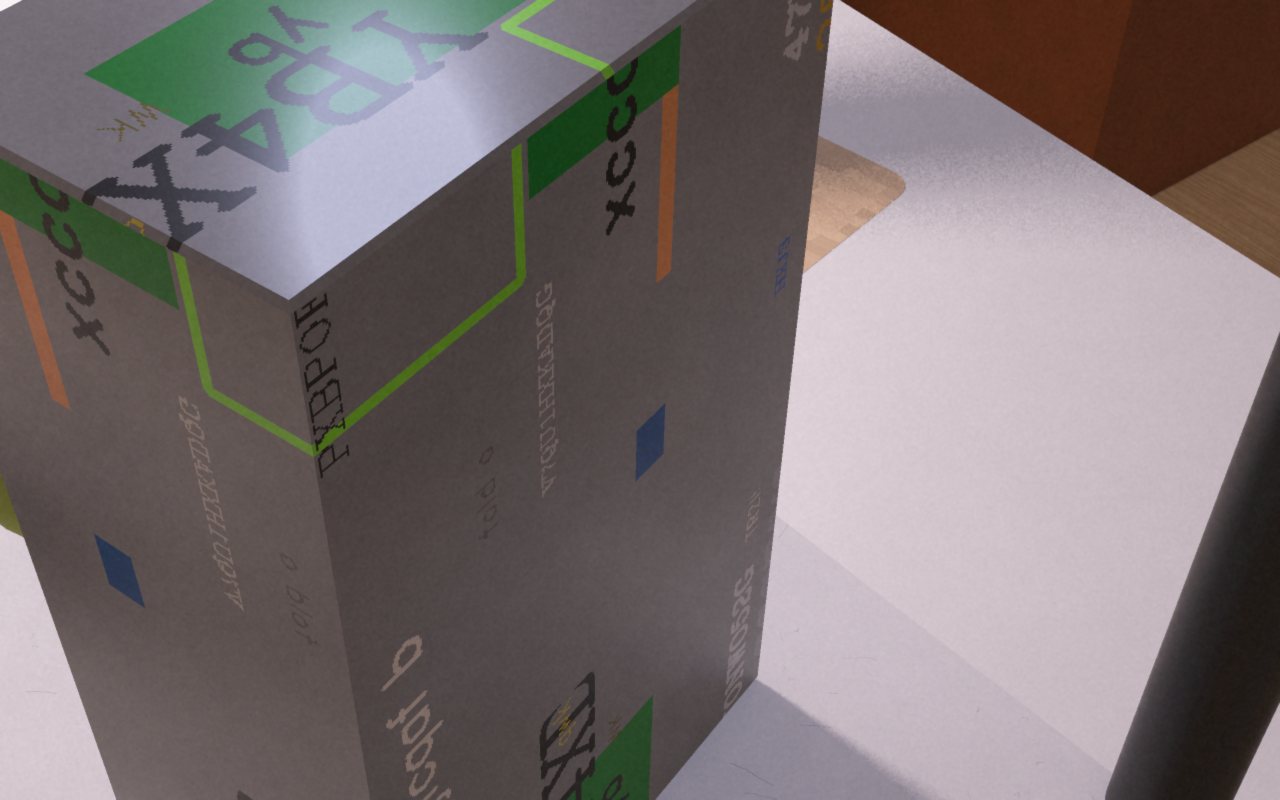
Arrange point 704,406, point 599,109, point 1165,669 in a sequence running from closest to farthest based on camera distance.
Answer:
point 599,109 → point 704,406 → point 1165,669

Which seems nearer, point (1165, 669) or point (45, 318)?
point (45, 318)

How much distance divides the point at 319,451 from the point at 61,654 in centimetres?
18.2

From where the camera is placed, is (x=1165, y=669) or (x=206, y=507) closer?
(x=206, y=507)

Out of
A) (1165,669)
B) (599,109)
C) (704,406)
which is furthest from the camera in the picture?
(1165,669)

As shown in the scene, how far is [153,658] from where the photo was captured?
0.733 feet

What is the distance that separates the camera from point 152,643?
220 millimetres

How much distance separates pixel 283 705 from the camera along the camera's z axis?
0.206m

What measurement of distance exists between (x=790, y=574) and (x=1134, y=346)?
1.721 ft

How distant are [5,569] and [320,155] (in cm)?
20.3

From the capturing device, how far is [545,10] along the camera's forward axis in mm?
189

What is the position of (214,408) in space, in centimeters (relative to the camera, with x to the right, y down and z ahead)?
(-4.3, 0.1, 17.1)

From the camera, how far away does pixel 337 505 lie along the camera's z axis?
0.563ft

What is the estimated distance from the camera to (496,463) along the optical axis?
0.645ft

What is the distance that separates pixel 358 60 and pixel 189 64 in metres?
0.018

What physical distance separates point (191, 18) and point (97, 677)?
103 mm

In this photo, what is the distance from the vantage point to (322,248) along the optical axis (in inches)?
6.19

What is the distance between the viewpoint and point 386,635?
0.630ft

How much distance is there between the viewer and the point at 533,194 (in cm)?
17.8

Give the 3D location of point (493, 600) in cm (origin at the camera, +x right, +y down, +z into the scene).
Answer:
(-1.8, 2.5, 21.1)

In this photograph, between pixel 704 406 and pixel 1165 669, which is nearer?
pixel 704 406

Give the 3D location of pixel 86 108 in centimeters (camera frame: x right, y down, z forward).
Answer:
(-5.7, -3.0, 17.3)

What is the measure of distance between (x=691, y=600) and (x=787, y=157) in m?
0.079
